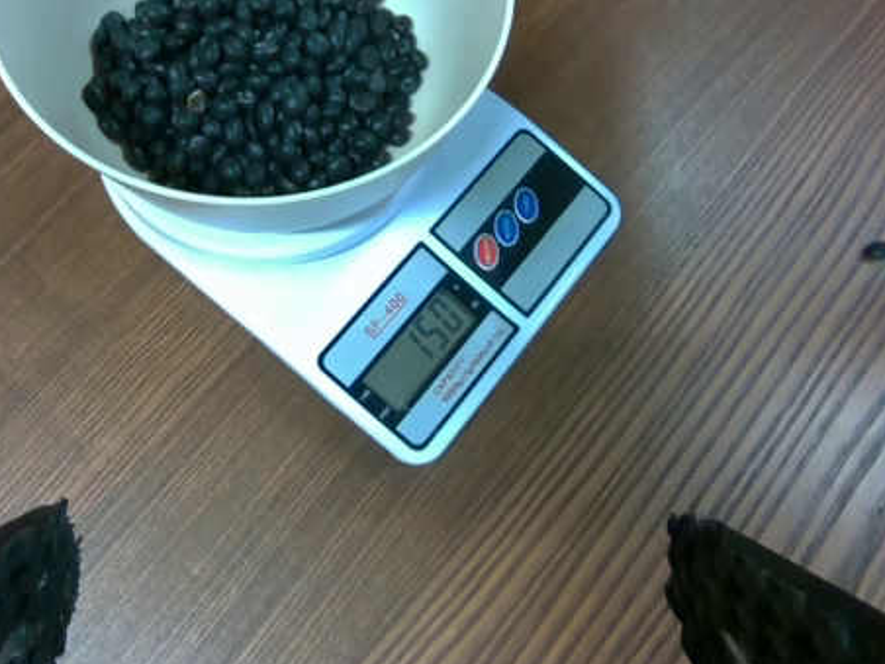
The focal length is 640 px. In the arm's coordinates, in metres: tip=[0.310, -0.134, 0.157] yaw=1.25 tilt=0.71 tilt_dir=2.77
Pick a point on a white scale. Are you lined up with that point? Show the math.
White scale: pixel (406, 302)
Where the gripper would land, going straight down: (367, 508)
Gap right in the picture ≈ 0.015 m
Gap up in the picture ≈ 0.082 m
Picture right, in the arm's axes = (cos(yaw), sin(yaw)) = (cos(1.25), sin(1.25)) = (0.315, 0.949)
Picture up, in the arm's axes = (-sin(yaw), cos(yaw)) = (-0.949, 0.315)
Move = gap right × picture right + gap up × picture up = 0.015 × (0.315, 0.949) + 0.082 × (-0.949, 0.315) = (-0.073, 0.040) m
Goal = tip + move = (0.310, -0.134) + (-0.073, 0.040) = (0.237, -0.094) m
Distance to move = √((-0.073)² + 0.040²) = 0.083 m
Lined up (within 0.02 m)? 0.083 ≥ 0.02, so no
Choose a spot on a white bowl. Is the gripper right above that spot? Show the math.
White bowl: pixel (44, 4)
Where the gripper would land, going straight down: (367, 508)
Gap right in the picture ≈ -0.113 m
Gap up in the picture ≈ 0.167 m
Picture right, in the arm's axes = (cos(yaw), sin(yaw)) = (cos(1.25), sin(1.25)) = (0.315, 0.949)
Picture up, in the arm's axes = (-sin(yaw), cos(yaw)) = (-0.949, 0.315)
Move = gap right × picture right + gap up × picture up = -0.113 × (0.315, 0.949) + 0.167 × (-0.949, 0.315) = (-0.194, -0.055) m
Goal = tip + move = (0.310, -0.134) + (-0.194, -0.055) = (0.116, -0.189) m
Distance to move = √((-0.194)² + (-0.055)²) = 0.202 m
Lined up (within 0.02 m)? 0.202 ≥ 0.02, so no
